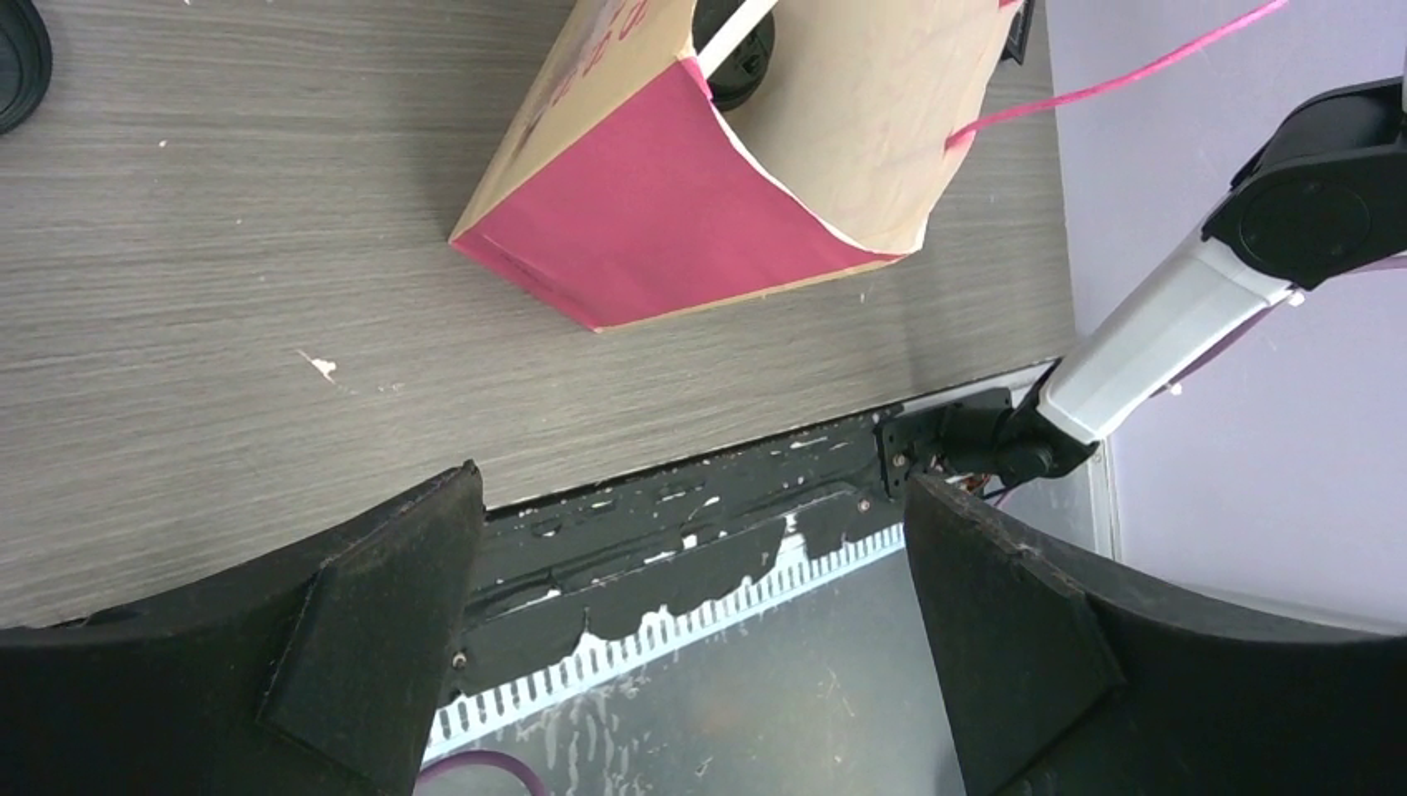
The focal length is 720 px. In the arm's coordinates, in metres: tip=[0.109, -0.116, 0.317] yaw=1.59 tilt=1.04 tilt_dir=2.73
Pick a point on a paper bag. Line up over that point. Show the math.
Paper bag: at (657, 206)
Where the gripper would land: (378, 447)
Gap right in the picture ≈ 0.061 m
Gap up in the picture ≈ 0.098 m
Picture right, in the arm's axes = (cos(yaw), sin(yaw)) = (cos(1.59), sin(1.59)) = (-0.019, 1.000)
Picture up, in the arm's axes = (-sin(yaw), cos(yaw)) = (-1.000, -0.019)
Move = gap right · picture right + gap up · picture up = 0.061 · (-0.019, 1.000) + 0.098 · (-1.000, -0.019) = (-0.099, 0.059) m
Goal = tip + move = (0.109, -0.116) + (-0.099, 0.059) = (0.010, -0.057) m
Distance to move = √((-0.099)² + 0.059²) = 0.115 m
Lined up before the move (within 0.02 m)? 0.115 ≥ 0.02, so no
